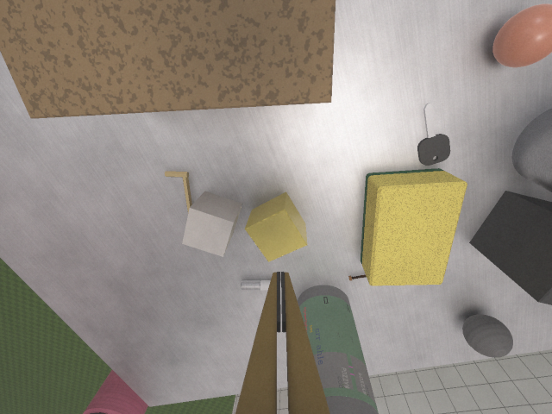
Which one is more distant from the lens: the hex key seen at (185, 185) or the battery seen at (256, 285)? the battery
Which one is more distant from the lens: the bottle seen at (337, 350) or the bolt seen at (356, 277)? the bolt
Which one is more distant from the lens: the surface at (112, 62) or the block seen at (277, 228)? the block seen at (277, 228)
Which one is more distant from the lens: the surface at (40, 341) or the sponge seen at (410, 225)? the surface at (40, 341)
